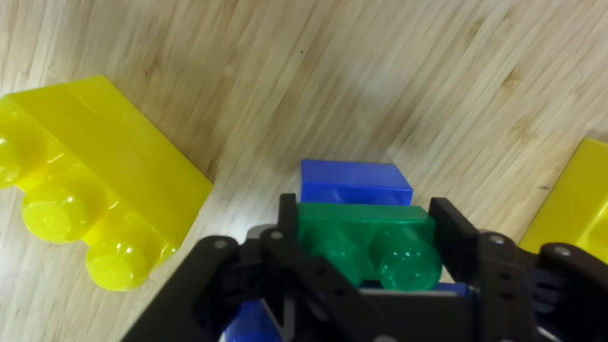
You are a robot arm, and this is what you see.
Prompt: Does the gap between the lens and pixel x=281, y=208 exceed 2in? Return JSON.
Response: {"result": true}

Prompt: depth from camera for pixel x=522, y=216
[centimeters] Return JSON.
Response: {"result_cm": 24.8}

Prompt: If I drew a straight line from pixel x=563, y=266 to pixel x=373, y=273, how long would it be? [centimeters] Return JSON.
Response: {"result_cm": 6.5}

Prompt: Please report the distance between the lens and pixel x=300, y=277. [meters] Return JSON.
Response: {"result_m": 0.092}

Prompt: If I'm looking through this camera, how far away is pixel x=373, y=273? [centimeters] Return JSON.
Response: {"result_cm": 14.5}

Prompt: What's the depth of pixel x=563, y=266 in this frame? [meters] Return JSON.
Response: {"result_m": 0.109}

